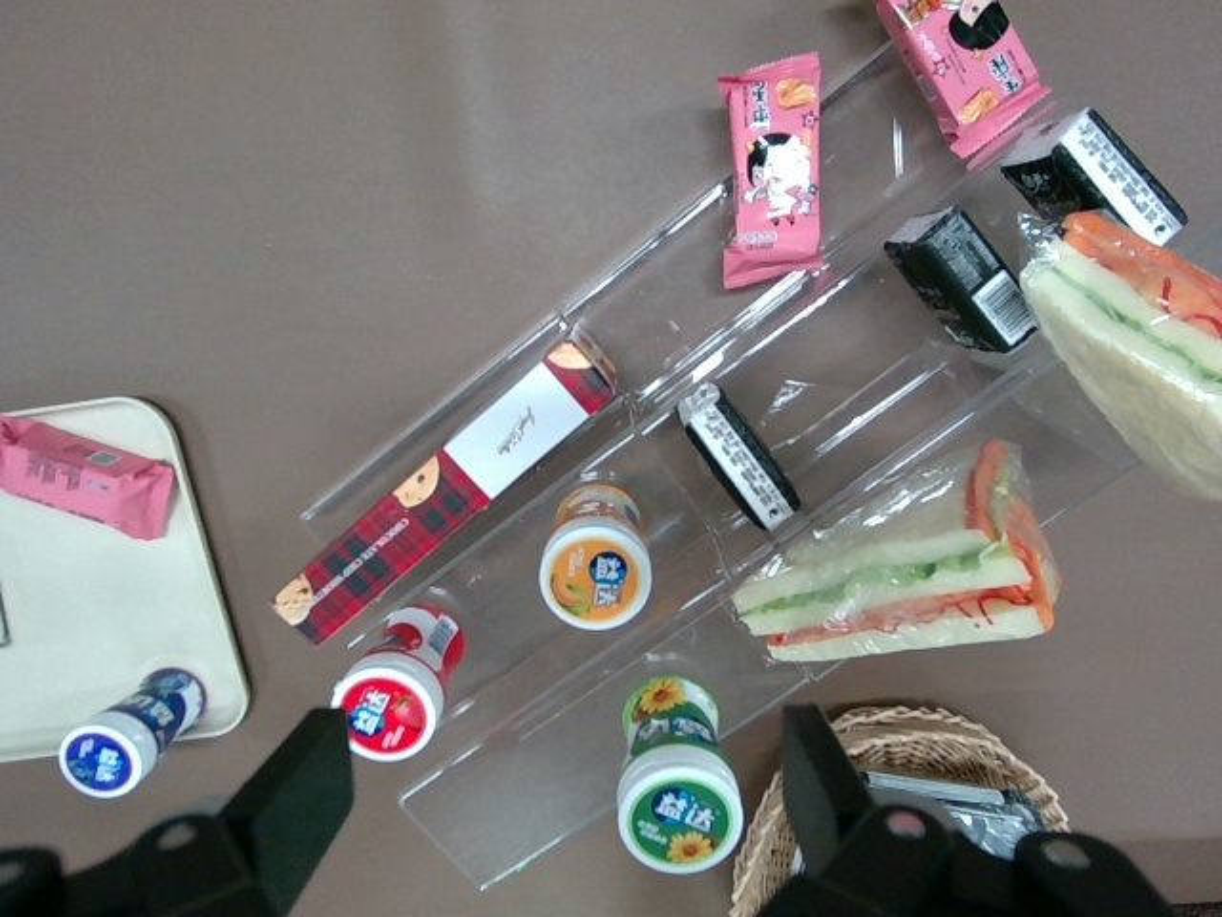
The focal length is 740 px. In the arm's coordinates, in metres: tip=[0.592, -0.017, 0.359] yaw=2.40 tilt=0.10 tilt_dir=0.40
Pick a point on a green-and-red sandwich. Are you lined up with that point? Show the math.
Green-and-red sandwich: at (898, 572)
Spot straight below the gripper: (628, 424)
Error right in the picture ≈ 0.114 m
Error up in the picture ≈ -0.024 m
Picture right, in the arm's axes = (cos(yaw), sin(yaw)) = (cos(2.40), sin(2.40)) = (-0.737, 0.675)
Picture up, in the arm's axes = (-sin(yaw), cos(yaw)) = (-0.675, -0.737)
Move = error right · picture right + error up · picture up = 0.114 · (-0.737, 0.675) + (-0.024) · (-0.675, -0.737) = (-0.068, 0.095) m
Goal = tip + move = (0.592, -0.017) + (-0.068, 0.095) = (0.524, 0.078) m
Length of the move = √((-0.068)² + 0.095²) = 0.117 m
Lined up (within 0.02 m)? 0.117 ≥ 0.02, so no
